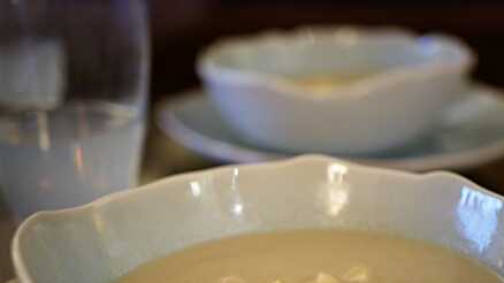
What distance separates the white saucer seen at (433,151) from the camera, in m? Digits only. 0.658
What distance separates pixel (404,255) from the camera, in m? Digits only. 0.482
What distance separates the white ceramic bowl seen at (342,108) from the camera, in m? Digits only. 0.625
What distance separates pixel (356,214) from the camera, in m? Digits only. 0.501
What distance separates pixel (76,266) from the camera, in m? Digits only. 0.457
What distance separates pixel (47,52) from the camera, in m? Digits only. 0.612
